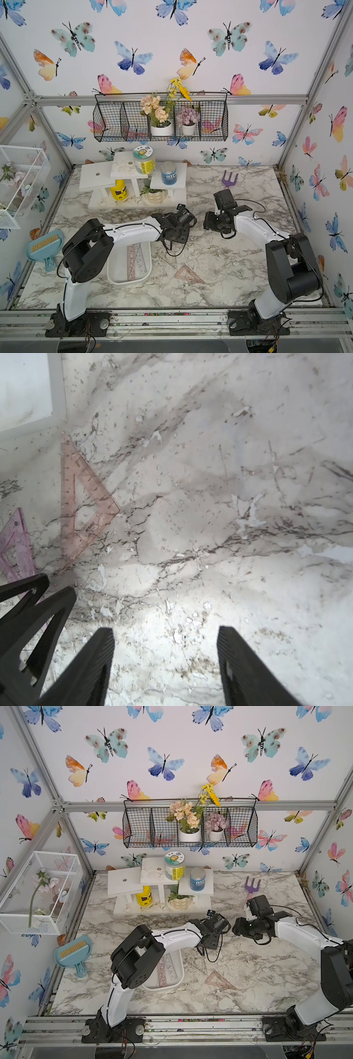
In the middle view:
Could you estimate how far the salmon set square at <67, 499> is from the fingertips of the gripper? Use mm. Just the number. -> 143
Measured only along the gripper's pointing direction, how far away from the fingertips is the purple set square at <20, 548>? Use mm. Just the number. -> 113
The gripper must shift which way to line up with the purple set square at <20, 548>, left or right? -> left
